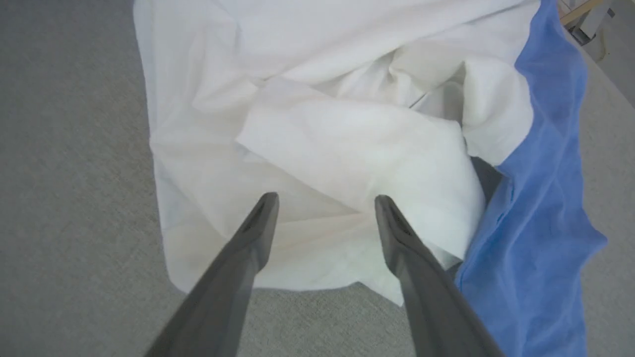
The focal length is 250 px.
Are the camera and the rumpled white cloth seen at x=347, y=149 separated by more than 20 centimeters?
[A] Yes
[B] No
B
